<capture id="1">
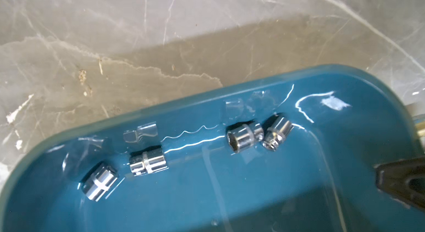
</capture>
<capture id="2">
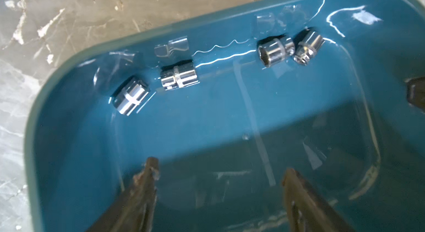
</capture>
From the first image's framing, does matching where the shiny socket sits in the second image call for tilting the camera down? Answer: Yes
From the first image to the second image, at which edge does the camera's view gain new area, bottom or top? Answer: Bottom
